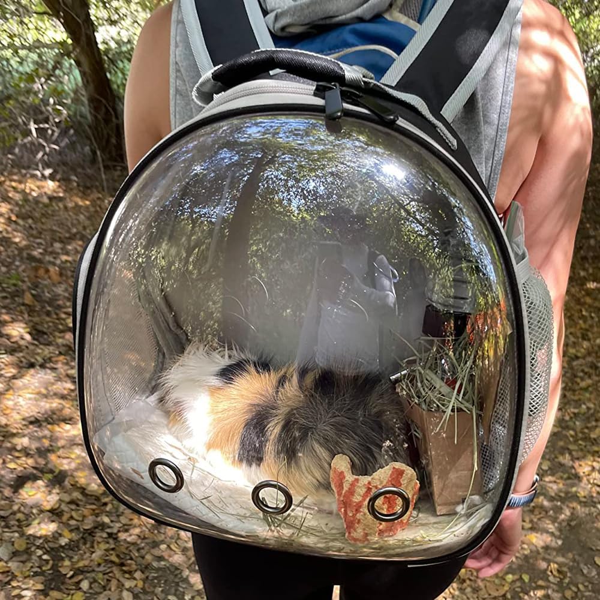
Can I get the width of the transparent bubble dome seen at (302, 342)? 36.9 centimetres.
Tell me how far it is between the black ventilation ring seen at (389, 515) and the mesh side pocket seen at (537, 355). 18.5 centimetres.
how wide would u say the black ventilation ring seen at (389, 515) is 3.4 centimetres.
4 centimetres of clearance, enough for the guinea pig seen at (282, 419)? No.
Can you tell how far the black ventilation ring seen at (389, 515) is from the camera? 70.6 centimetres.
